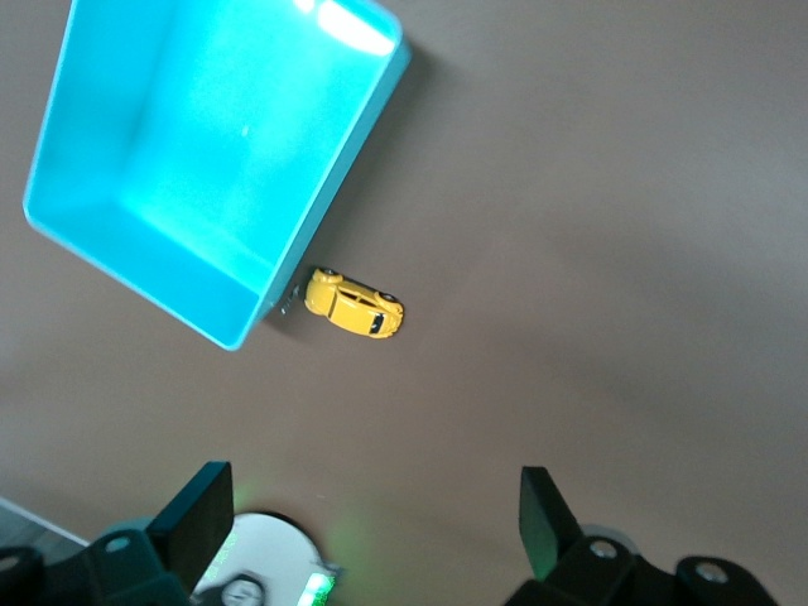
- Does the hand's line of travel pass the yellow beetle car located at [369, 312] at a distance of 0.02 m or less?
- No
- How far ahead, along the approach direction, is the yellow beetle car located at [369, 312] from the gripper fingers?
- Approximately 34.4 cm
